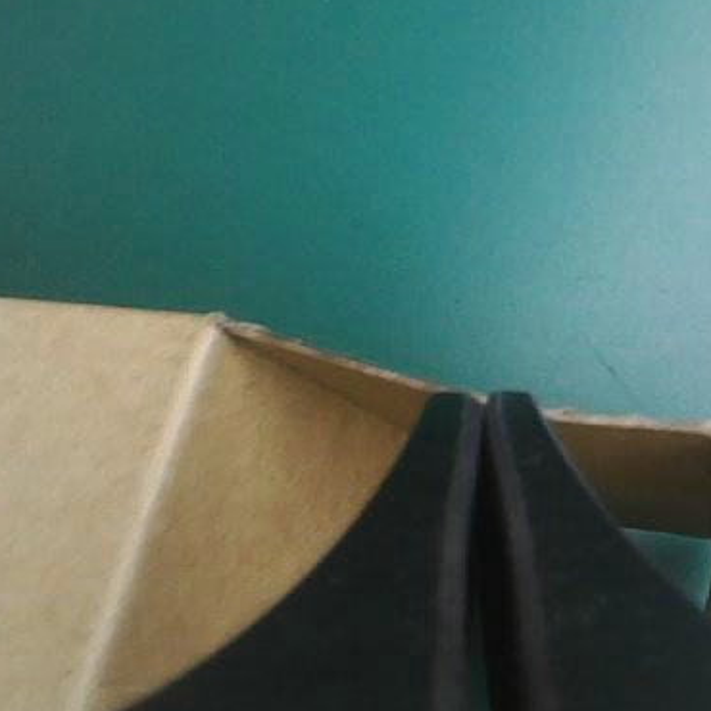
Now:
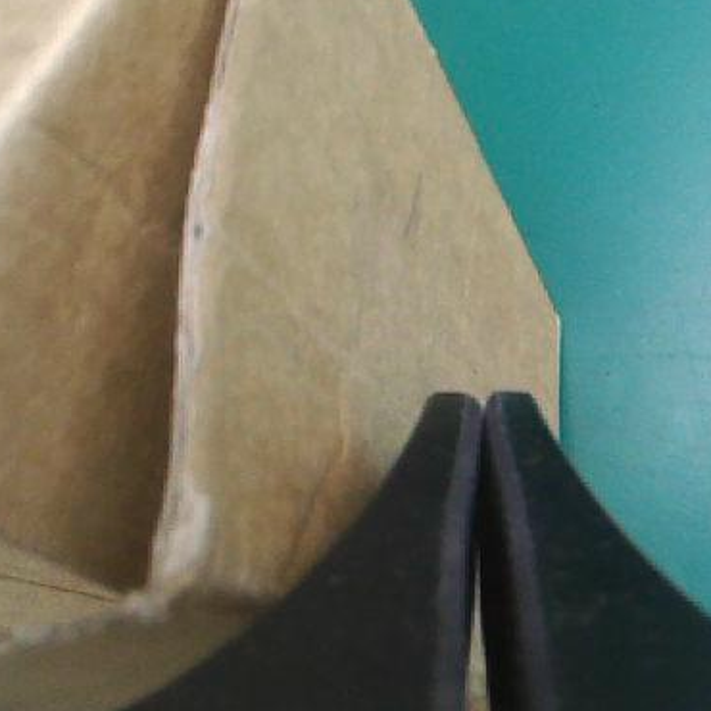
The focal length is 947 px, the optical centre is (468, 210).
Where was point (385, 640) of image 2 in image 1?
on the gripper
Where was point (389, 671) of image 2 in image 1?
on the gripper
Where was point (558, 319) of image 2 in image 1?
hidden
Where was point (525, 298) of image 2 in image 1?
hidden
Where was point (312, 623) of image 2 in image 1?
on the gripper
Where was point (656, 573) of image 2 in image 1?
on the gripper
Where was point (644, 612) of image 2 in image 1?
on the gripper
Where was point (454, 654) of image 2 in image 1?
on the gripper
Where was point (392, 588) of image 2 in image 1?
on the gripper
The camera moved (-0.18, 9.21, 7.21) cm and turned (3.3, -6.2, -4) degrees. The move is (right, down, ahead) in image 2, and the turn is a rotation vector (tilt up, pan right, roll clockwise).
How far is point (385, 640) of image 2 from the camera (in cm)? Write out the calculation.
Same point in image 1: it moves with the camera, so can't triangulate
Depth ≈ 6.8 cm
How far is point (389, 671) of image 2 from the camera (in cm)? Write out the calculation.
Same point in image 1: it moves with the camera, so can't triangulate
Depth ≈ 6.3 cm
